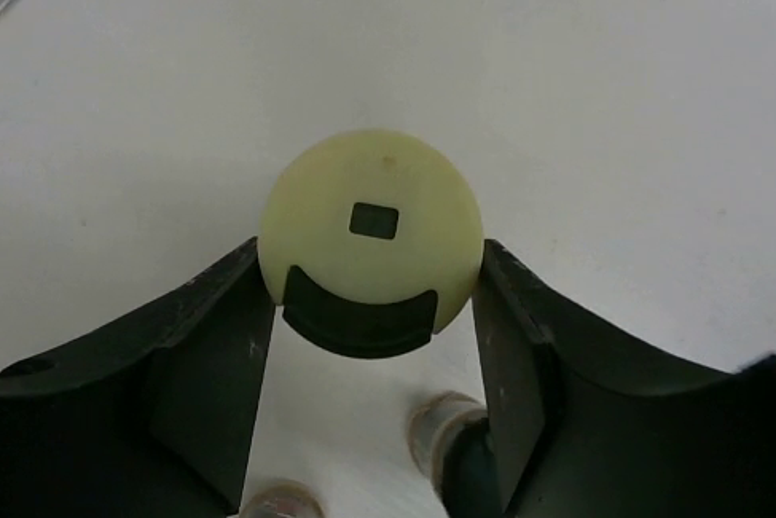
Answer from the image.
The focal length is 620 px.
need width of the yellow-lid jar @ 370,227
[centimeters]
Maybe 4.6 cm.
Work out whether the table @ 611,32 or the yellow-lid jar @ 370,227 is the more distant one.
The table is further.
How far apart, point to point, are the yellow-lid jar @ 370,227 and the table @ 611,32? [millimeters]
I'd say 277 mm.
